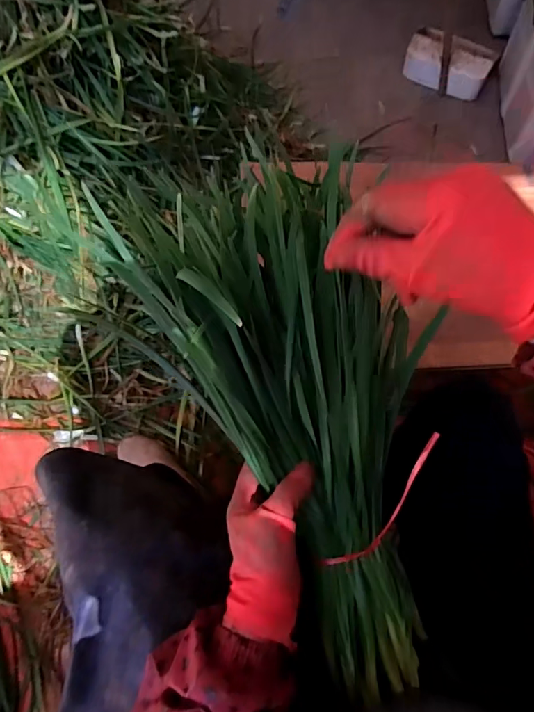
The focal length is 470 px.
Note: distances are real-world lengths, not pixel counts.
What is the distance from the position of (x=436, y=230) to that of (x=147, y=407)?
73.3cm

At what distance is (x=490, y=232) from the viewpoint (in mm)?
232

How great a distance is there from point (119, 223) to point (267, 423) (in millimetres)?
610

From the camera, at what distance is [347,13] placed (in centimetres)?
132.6

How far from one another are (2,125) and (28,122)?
1.55 inches

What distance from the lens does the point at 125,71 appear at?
79.4 cm

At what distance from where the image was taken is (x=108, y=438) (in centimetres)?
86.2

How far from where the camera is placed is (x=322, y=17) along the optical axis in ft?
4.339

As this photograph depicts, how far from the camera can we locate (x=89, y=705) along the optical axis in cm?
39.3

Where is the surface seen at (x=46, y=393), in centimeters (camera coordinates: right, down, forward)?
(-41.2, 7.5, 91.8)

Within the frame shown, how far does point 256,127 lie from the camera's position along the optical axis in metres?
1.034

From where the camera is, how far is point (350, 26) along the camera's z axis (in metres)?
1.312

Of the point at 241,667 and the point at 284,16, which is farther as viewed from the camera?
the point at 284,16

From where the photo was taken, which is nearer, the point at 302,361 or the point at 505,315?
the point at 505,315

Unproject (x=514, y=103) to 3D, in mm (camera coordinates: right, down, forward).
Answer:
(601, -607, 1120)

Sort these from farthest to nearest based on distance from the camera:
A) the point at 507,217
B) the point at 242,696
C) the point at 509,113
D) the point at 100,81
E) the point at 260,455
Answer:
the point at 509,113 → the point at 100,81 → the point at 260,455 → the point at 242,696 → the point at 507,217

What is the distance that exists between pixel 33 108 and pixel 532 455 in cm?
99.1

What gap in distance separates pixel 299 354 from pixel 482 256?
0.611ft

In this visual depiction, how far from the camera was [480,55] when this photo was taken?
122.9 centimetres

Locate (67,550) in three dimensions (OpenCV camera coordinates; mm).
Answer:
(-171, 170, 414)

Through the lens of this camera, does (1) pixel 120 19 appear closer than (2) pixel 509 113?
Yes

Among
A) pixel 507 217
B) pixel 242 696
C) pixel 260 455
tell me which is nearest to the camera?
pixel 507 217

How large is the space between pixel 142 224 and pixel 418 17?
1053mm
